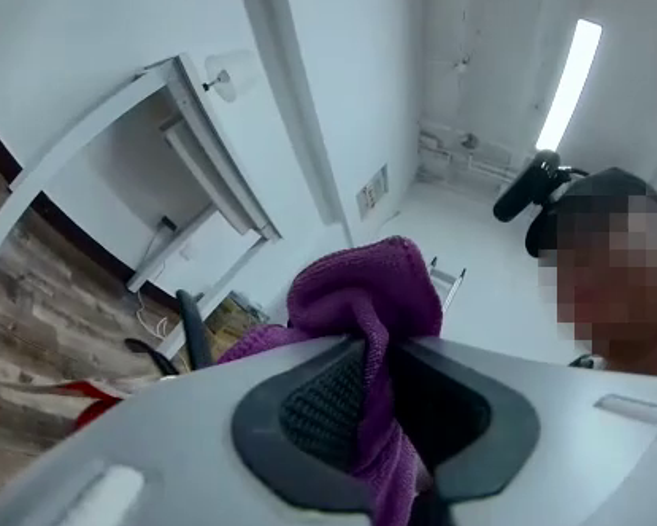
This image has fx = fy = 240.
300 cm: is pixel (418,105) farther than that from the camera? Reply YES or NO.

NO

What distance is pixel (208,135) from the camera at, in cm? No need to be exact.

about 60 cm

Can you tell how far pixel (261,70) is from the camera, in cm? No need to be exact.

about 102 cm

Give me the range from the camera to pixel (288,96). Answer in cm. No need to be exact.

about 123 cm

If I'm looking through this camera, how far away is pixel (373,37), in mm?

about 1207 mm

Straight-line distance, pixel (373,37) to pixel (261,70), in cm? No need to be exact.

about 89 cm

